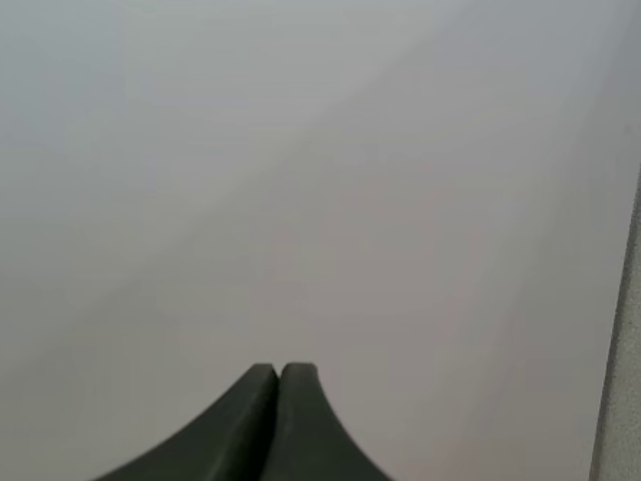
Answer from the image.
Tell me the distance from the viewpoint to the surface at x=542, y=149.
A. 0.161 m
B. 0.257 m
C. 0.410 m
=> C.
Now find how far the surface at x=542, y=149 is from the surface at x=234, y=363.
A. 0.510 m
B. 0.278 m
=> B.
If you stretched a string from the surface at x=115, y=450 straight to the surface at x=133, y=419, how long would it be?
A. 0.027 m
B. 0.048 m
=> A.
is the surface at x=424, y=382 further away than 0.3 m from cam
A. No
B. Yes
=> B.
